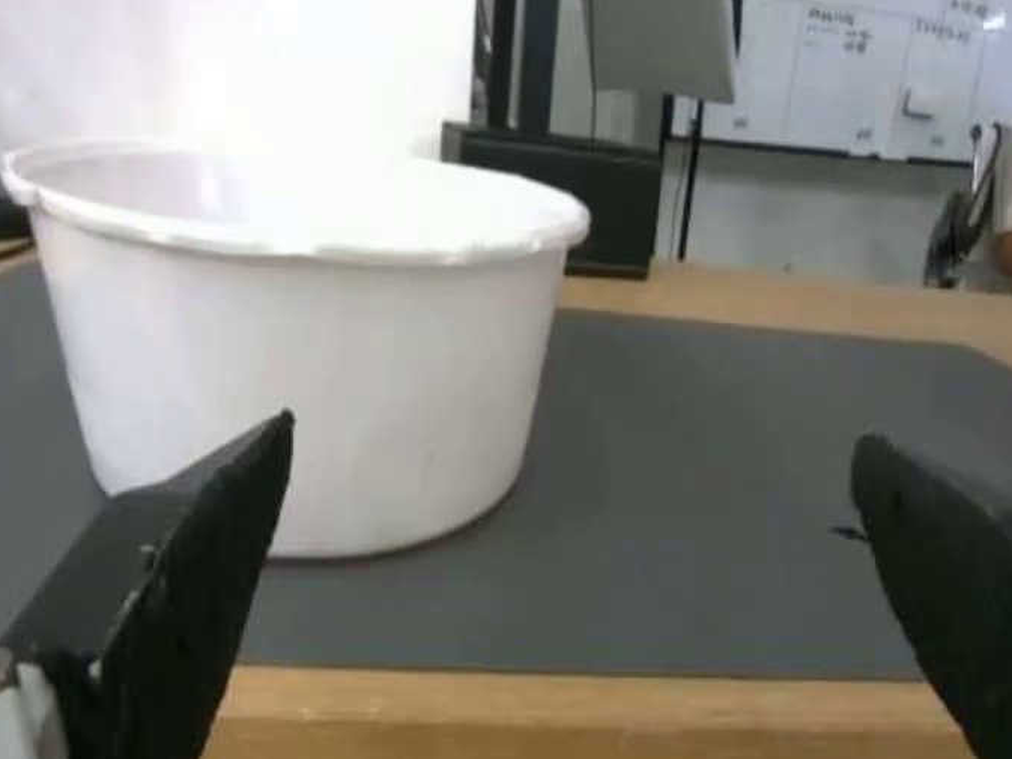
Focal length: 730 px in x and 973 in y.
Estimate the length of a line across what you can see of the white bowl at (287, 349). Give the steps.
Real span ≈ 18.0 cm
Edge pixels: (62, 349), (548, 349)
Span in the image = 548 - 62 = 486 px
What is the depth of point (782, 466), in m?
0.389
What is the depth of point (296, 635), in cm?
24.5
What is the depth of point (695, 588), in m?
0.289
